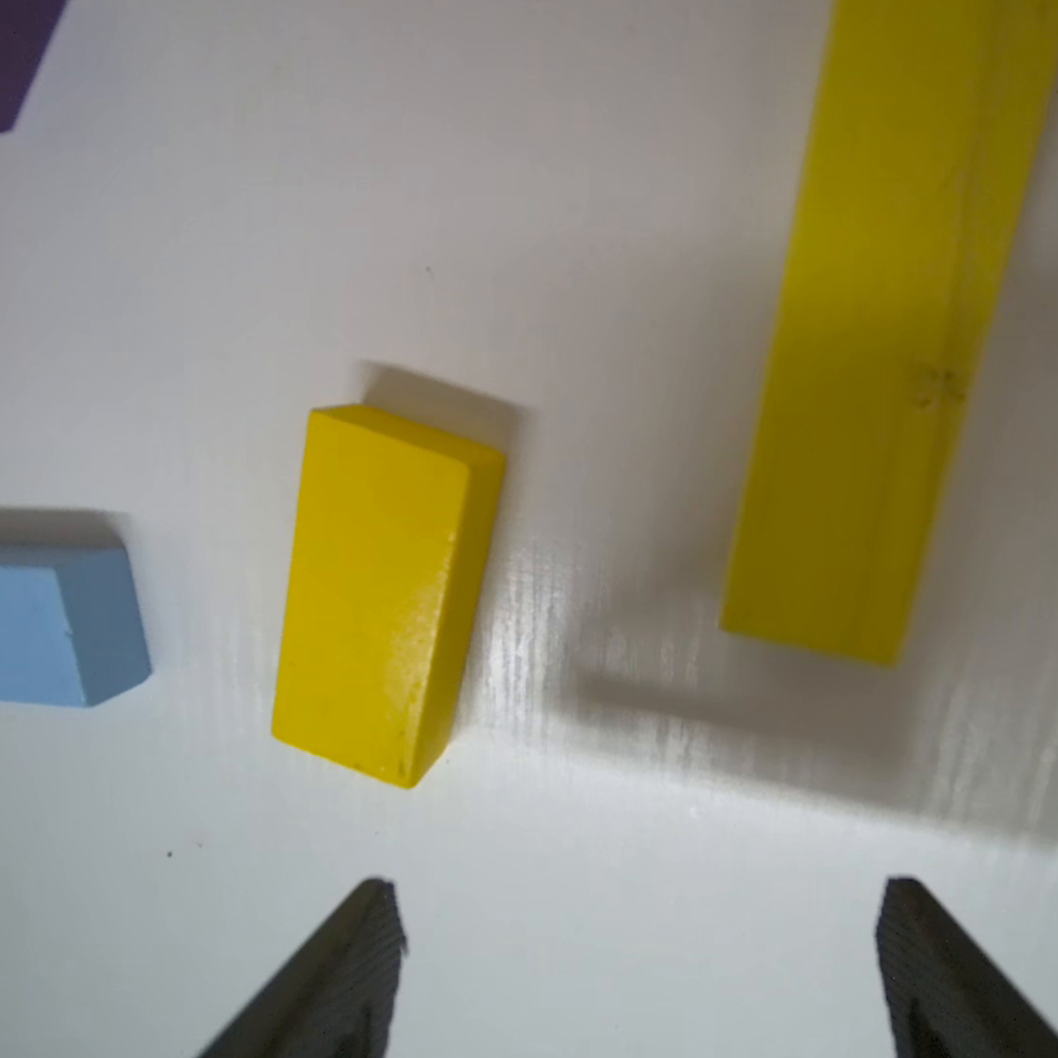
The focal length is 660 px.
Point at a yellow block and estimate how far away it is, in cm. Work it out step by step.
Pixel: (942, 60)
Edge pixels: (785, 278), (988, 323)
Apparent size = sqrt((988 - 785)^2 + (323 - 278)^2) = 208 px
Actual size ≈ 2.9 cm
Distance from the camera = focal length * actual size / apparent size = 660 * 2.9 / 208 = 9.2 cm
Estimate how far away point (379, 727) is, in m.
0.121
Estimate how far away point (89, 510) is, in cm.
13.5
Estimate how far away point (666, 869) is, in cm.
13.4
